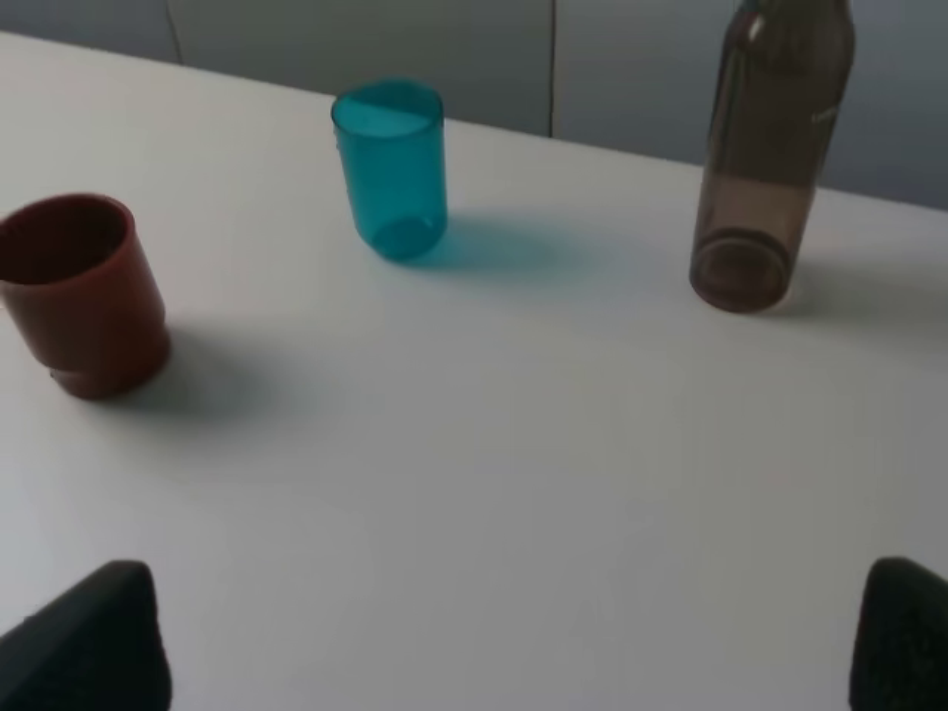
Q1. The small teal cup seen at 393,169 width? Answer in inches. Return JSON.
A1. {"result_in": 2.1}

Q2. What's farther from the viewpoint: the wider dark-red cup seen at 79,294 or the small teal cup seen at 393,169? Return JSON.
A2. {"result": "small teal cup"}

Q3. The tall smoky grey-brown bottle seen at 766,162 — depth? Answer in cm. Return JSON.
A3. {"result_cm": 42.2}

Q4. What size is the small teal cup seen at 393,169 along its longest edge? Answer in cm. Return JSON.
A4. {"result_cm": 9.9}

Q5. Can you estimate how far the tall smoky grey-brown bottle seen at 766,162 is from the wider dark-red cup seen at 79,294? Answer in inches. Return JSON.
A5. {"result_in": 12.5}

